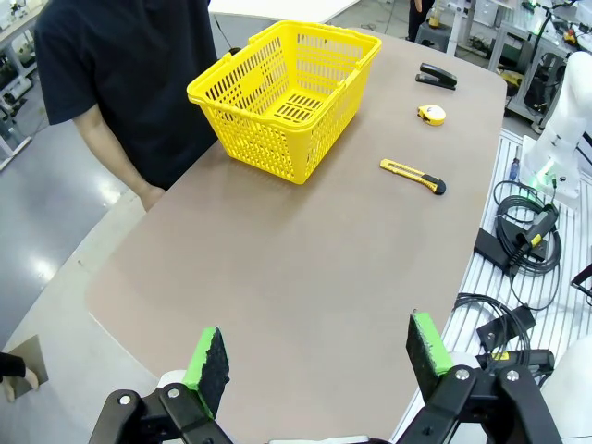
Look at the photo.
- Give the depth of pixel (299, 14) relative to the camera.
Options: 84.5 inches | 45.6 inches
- 45.6 inches
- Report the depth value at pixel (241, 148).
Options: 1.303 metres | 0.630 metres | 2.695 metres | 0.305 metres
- 0.630 metres
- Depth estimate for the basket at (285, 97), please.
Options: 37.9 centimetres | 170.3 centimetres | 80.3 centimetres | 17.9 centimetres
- 80.3 centimetres
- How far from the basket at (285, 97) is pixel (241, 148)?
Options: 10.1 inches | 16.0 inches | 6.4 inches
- 10.1 inches
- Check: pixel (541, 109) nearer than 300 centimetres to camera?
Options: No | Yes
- Yes
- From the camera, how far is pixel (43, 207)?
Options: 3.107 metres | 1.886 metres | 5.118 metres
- 1.886 metres
